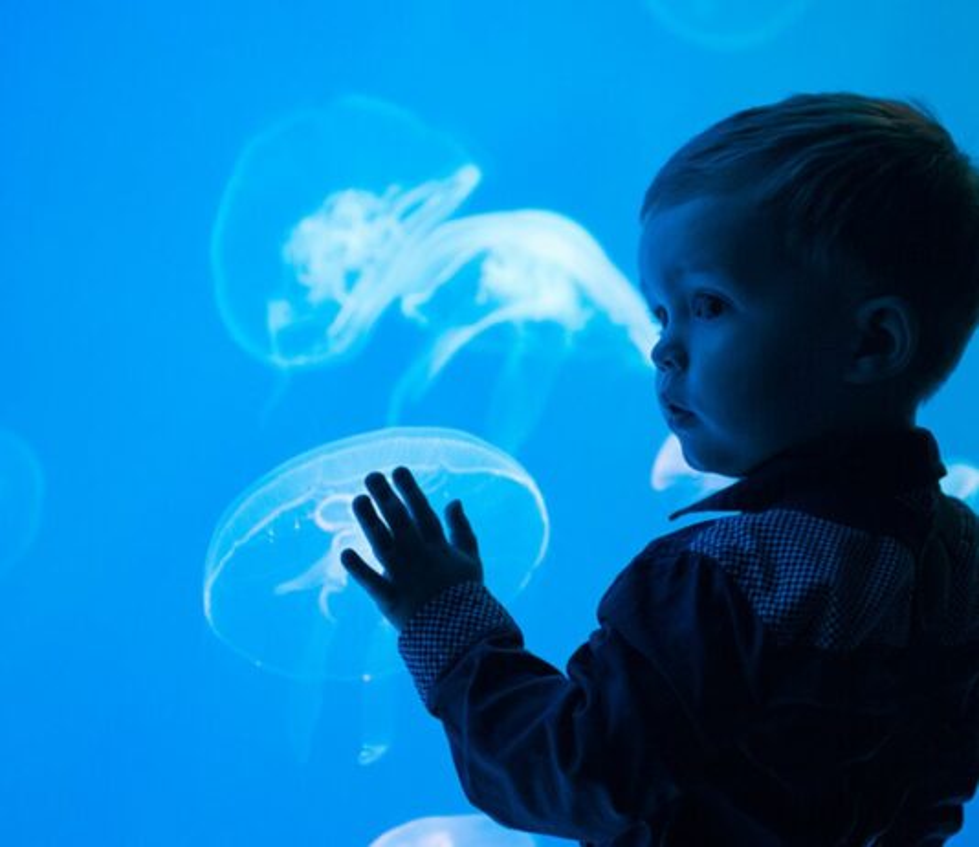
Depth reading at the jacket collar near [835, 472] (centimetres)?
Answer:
The camera is 73.7 centimetres from the jacket collar near [835, 472].
